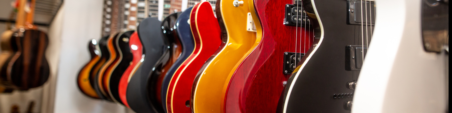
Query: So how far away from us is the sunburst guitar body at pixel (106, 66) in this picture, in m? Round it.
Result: 2.08 m from the camera.
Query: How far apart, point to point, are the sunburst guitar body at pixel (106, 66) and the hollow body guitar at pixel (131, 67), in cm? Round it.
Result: Approximately 35 cm.
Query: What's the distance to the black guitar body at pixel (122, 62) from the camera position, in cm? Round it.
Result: Approximately 196 cm.
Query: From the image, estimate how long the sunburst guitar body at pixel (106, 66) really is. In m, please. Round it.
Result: Roughly 0.42 m.
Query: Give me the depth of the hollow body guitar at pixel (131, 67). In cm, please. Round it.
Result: I'd estimate 184 cm.
